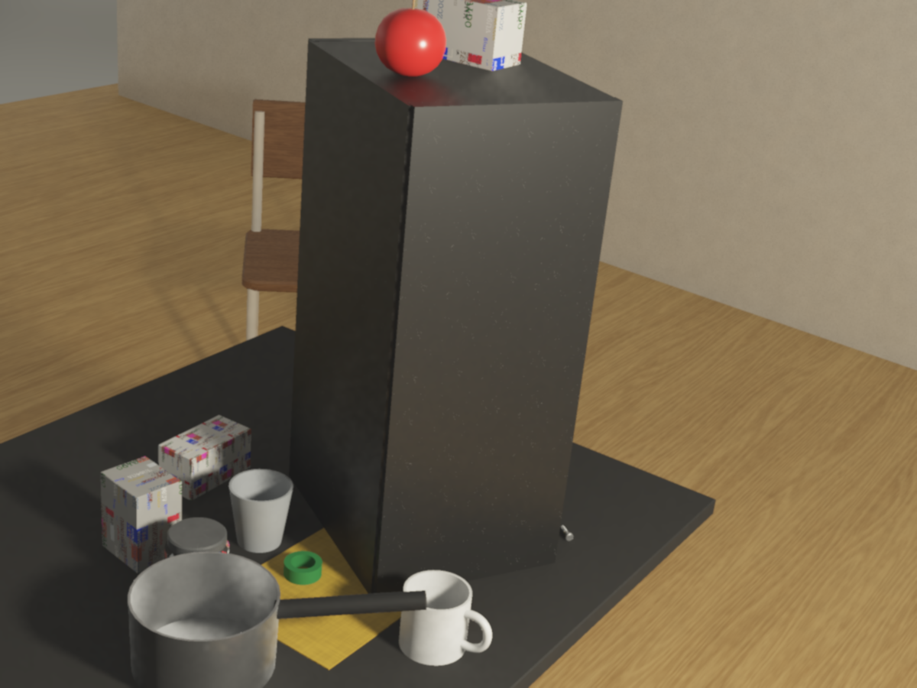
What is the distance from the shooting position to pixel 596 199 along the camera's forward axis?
60.17 inches

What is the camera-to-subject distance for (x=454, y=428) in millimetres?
1577

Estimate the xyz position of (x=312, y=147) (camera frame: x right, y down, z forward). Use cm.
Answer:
(-18.7, -25.3, 165.5)

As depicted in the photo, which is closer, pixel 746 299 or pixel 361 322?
pixel 361 322

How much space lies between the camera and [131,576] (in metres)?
1.639

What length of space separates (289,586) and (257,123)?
226.3cm

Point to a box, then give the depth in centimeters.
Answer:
(480,30), 155.7 centimeters

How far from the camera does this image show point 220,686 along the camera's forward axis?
142.1cm

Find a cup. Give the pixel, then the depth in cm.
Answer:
[260, 508], 167.0 cm

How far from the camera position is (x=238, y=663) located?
55.84 inches

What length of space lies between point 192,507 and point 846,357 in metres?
3.242

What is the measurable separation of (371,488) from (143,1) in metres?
5.427

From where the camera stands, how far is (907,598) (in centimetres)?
320.0

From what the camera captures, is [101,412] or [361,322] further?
[101,412]

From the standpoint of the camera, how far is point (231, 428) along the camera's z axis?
1873 millimetres

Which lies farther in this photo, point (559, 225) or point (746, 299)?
point (746, 299)

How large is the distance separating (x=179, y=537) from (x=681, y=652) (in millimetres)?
1667

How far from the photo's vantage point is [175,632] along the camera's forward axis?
1.538m

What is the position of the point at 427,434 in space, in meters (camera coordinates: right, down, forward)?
(-0.038, 0.110, 1.563)
